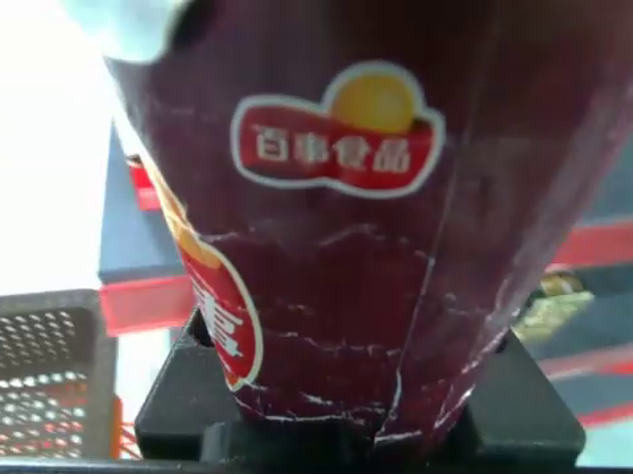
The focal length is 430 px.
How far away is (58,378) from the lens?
1.240 ft

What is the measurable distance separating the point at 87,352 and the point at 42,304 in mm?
58

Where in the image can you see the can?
(404, 237)

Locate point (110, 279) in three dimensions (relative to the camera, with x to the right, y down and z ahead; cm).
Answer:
(-15.2, 3.1, 31.0)

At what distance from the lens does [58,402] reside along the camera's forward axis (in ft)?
1.201

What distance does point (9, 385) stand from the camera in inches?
14.60

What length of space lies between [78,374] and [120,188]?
0.580ft

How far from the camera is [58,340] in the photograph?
357 millimetres

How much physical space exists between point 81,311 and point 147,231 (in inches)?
3.47

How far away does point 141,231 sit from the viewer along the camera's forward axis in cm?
33.7

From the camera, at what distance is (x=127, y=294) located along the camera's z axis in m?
0.307

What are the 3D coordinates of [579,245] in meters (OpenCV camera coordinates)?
(0.246, 0.008, 0.414)

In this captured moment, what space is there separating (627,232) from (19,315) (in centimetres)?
55.3

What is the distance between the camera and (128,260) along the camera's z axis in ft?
1.043

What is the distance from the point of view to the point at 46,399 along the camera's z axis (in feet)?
1.203
